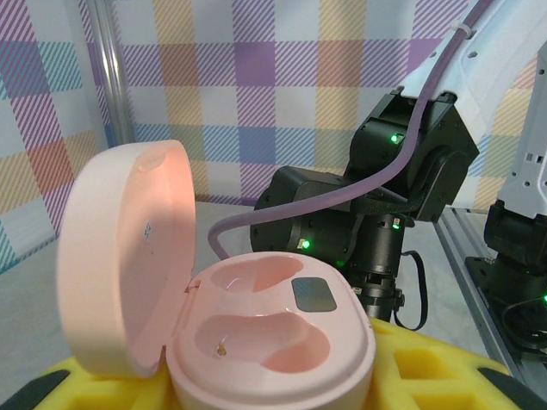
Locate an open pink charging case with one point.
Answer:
(269, 331)

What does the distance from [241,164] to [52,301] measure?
48.1 cm

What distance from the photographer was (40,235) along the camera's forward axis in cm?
63.4

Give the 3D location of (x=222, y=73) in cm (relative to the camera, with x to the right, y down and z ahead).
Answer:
(-11.2, -28.8, 74.1)

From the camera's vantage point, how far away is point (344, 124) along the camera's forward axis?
0.730 metres

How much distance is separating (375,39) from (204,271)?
0.692 metres

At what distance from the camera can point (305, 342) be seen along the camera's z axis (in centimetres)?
6.6

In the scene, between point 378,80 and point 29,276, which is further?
point 378,80

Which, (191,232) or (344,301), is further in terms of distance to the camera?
(191,232)

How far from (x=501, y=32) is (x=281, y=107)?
1.759ft

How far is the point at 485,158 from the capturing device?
0.695 m

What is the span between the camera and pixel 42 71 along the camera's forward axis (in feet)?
2.026

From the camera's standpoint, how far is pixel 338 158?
76.2 centimetres

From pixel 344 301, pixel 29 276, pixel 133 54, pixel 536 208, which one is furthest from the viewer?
pixel 133 54

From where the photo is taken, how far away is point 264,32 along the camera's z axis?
69.0cm

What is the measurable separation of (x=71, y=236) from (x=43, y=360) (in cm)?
44.2

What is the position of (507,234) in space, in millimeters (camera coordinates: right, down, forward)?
(282, 36, 406)

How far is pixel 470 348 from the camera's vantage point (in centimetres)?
39.4
